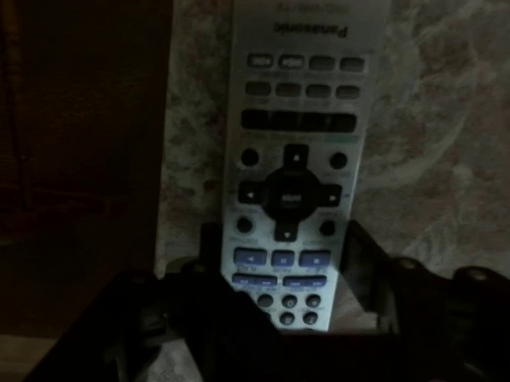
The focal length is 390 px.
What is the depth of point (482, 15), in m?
0.145
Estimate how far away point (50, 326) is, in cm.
82.8
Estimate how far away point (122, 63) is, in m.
0.679
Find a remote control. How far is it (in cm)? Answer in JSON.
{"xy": [307, 41], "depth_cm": 13.0}
